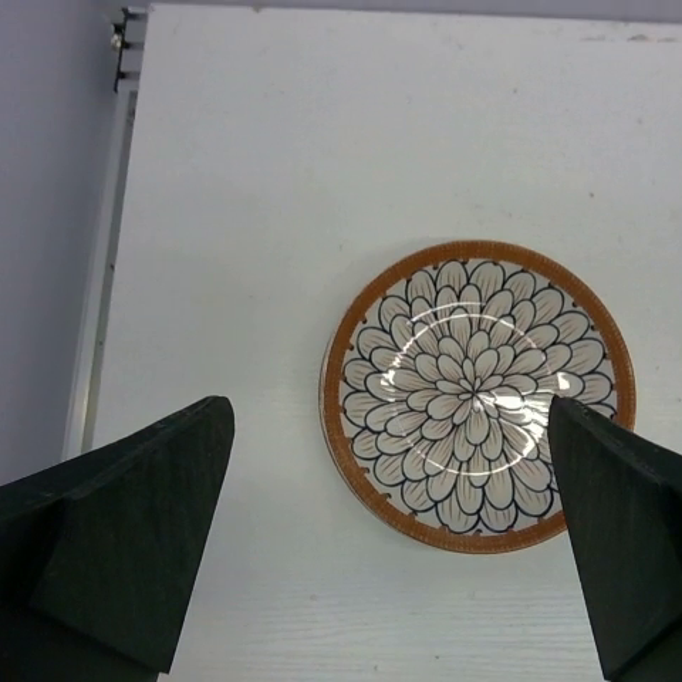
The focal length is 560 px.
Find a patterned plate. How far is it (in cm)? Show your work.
Position in the image: (452, 354)
Endpoints: (388, 523), (556, 265)
Span in the image = √((556 - 388)² + (523 - 265)²) = 308 px
True span ≈ 20.3 cm
Depth = focal length × true span / span in the image = 560 × 20.3 / 308 = 36.9 cm
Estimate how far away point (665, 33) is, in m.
0.464
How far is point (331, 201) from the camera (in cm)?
42.5
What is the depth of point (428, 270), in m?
0.380
